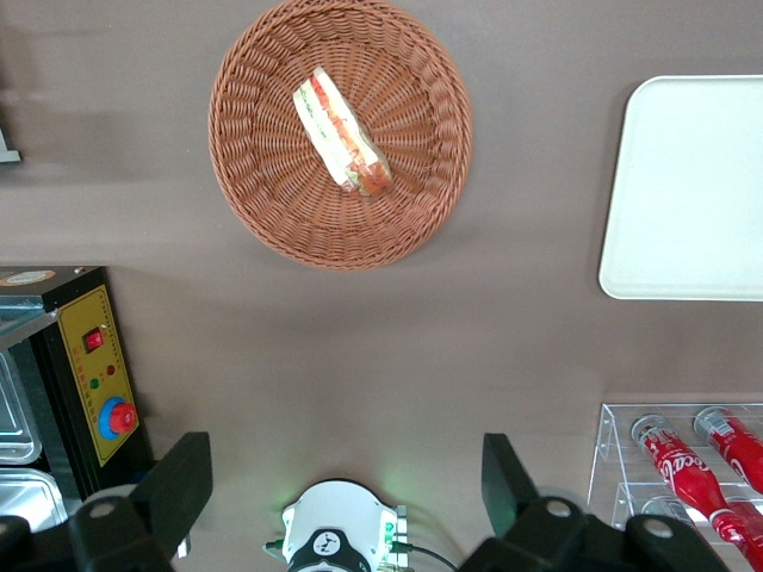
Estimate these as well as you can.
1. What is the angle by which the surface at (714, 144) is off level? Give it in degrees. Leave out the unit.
0
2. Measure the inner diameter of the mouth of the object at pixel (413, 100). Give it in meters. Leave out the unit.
0.274
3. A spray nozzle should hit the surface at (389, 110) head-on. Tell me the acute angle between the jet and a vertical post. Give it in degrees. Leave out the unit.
6
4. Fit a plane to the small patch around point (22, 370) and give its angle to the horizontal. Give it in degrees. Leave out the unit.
8
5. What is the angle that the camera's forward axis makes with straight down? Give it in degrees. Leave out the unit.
20
